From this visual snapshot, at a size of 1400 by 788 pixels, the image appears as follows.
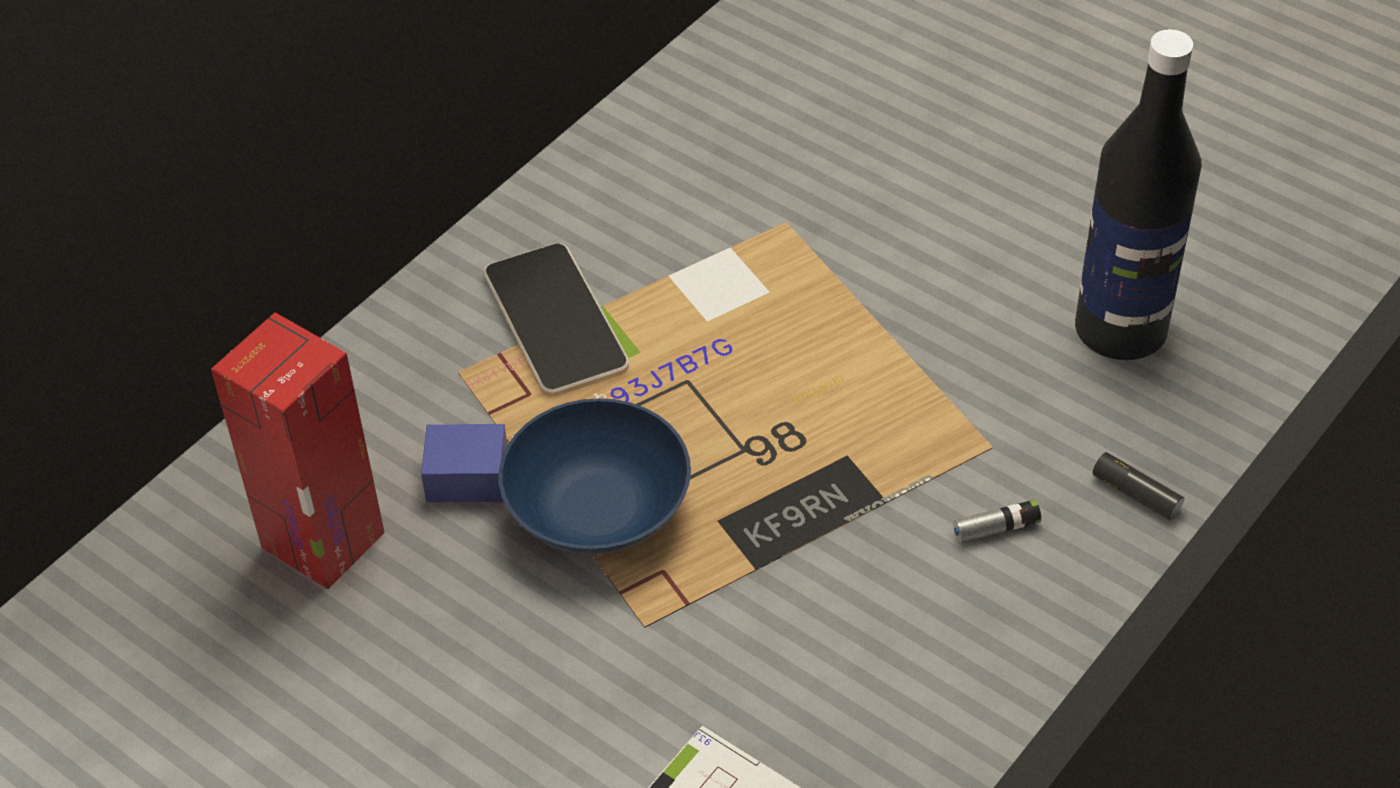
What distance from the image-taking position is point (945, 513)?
1.720 m

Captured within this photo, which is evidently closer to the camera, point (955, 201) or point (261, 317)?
point (955, 201)

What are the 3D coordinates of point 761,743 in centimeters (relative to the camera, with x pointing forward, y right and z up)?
(159.0, 4.4, -24.8)

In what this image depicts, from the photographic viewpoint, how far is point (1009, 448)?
5.777 feet

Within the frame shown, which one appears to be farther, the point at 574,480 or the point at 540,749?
the point at 574,480

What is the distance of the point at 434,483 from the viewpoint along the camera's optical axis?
67.70 inches

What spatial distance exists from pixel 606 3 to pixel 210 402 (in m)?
0.610

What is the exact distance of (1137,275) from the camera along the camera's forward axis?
1.743m

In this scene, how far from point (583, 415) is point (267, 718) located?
33.6cm

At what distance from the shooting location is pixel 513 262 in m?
1.891

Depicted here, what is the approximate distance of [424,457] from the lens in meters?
1.721

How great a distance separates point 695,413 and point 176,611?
429 millimetres

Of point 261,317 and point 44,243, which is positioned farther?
point 261,317

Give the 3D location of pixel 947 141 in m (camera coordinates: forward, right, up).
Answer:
(1.991, 0.220, 0.224)

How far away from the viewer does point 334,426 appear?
1591 mm

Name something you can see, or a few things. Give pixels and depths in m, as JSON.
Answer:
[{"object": "box", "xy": [300, 448], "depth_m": 1.566}, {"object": "phone", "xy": [556, 319], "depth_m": 1.847}]

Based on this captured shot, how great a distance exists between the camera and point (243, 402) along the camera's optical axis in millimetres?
1558

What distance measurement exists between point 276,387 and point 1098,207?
25.22 inches
